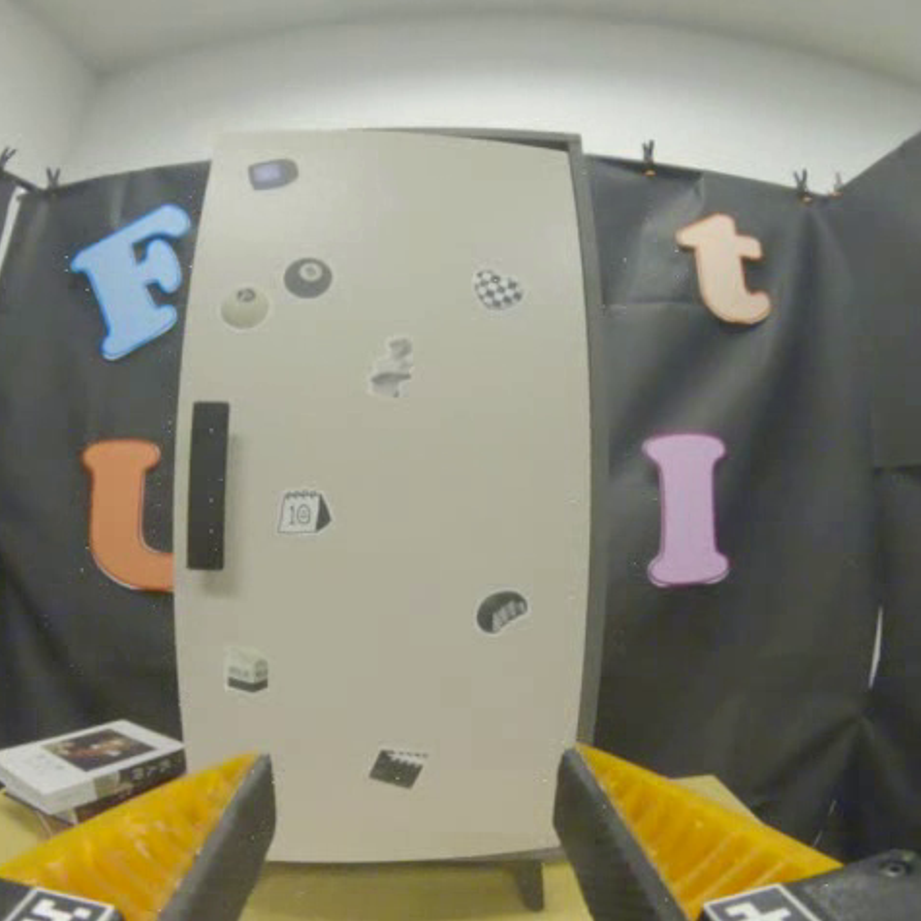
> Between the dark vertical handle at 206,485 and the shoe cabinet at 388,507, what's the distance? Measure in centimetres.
15
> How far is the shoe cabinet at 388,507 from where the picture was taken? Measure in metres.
0.50
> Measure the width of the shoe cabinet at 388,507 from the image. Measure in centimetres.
34
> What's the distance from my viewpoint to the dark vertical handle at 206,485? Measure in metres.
0.49
